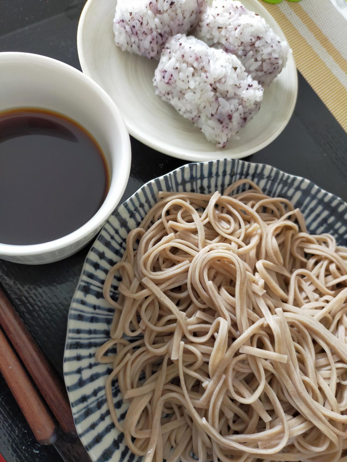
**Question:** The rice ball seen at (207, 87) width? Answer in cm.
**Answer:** Probably around 4.5 cm.

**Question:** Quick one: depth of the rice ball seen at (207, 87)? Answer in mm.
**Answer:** Approximately 268 mm.

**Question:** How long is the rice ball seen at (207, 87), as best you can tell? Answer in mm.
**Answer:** It comes to about 63 mm.

